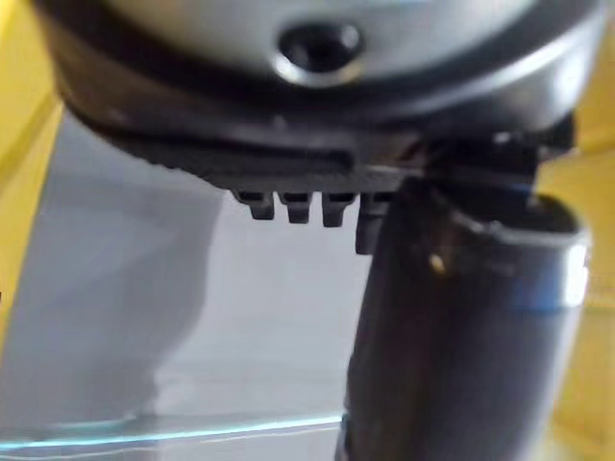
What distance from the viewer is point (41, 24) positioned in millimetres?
40

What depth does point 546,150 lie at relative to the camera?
53 mm

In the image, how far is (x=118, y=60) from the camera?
4.4cm

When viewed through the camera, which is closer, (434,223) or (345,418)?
(434,223)

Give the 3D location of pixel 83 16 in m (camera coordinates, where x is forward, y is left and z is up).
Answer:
(0.041, 0.036, 0.035)

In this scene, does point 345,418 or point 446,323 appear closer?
point 446,323

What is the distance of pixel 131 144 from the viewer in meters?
0.053

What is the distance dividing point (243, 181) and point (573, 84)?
2.65 inches

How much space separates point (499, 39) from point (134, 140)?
0.212 feet

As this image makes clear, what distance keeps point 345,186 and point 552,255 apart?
4.2 cm

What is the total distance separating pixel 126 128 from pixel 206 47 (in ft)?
0.066

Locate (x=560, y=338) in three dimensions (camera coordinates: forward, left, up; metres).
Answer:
(0.050, -0.042, -0.015)

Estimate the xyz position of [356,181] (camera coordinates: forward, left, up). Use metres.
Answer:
(0.065, -0.008, 0.015)

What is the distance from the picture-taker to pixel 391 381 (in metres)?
0.062

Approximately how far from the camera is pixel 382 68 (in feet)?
0.157

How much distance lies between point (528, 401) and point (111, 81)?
9.4 cm

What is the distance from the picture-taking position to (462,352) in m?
0.051

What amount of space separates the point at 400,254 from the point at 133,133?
0.183 feet

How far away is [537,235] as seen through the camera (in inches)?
1.86

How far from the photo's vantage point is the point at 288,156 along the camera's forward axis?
0.186 ft
